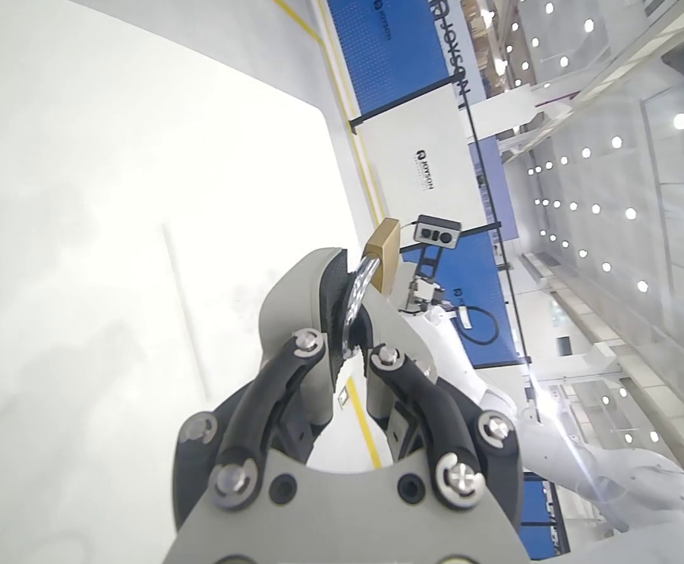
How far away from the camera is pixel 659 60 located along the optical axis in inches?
131.11

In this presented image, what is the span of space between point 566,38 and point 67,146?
6.866 metres

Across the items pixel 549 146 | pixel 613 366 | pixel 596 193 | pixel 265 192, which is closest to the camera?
pixel 265 192

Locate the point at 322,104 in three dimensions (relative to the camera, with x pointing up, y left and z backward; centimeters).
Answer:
(151.6, 17.1, -256.9)

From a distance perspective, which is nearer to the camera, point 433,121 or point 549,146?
point 433,121

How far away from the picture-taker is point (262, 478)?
6.2 cm

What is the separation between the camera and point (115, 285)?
0.879 ft

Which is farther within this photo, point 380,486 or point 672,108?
point 672,108

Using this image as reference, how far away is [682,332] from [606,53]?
167.59 inches

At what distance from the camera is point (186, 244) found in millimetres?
338

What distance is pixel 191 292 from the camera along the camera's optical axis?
335 mm

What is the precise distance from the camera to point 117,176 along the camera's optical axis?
28.2cm

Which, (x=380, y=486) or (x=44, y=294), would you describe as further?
(x=44, y=294)

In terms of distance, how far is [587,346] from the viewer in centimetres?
512.1

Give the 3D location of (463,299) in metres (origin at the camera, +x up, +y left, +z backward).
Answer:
(-0.186, -1.307, -3.238)

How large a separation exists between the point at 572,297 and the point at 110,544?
7161 mm

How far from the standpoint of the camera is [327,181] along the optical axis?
708 mm

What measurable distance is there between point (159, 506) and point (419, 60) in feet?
11.287

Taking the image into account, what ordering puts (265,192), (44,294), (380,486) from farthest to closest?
1. (265,192)
2. (44,294)
3. (380,486)

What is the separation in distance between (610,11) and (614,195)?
270.5 cm

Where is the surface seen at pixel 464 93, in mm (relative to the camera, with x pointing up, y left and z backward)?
(1709, -1109, -2650)

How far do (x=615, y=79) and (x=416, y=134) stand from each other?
3773mm

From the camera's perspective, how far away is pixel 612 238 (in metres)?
5.025
